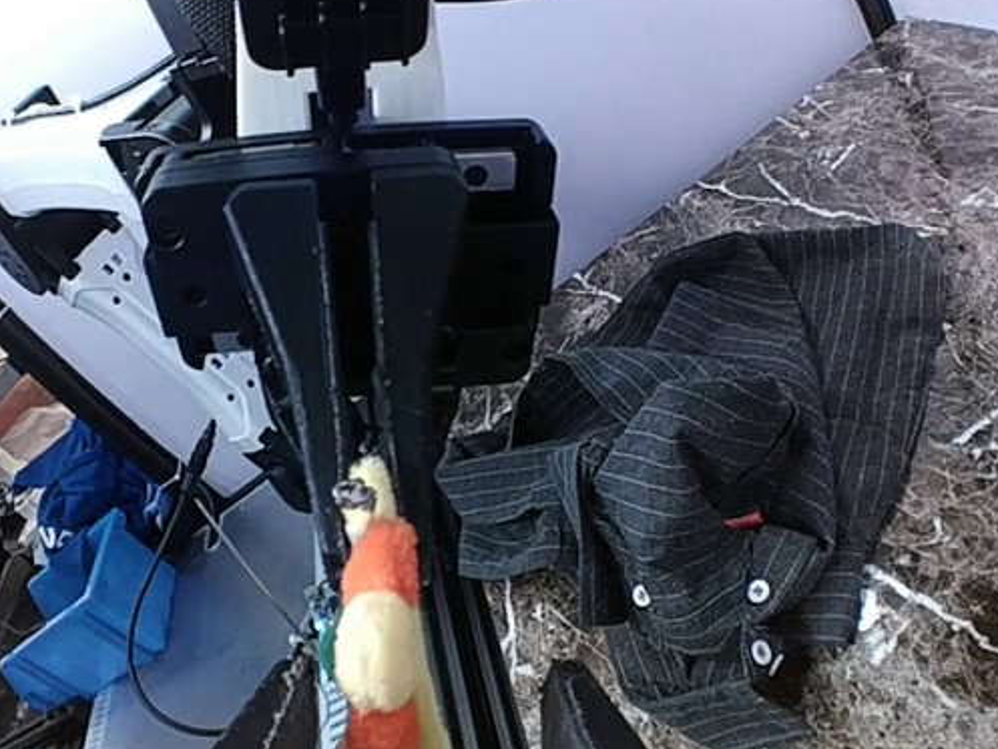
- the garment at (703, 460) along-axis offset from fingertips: 18.1 cm
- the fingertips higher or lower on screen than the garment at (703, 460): Lower
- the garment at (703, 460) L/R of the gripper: Right
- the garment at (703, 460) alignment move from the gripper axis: 12.4 cm right, 8.9 cm down
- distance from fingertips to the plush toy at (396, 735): 1.4 cm
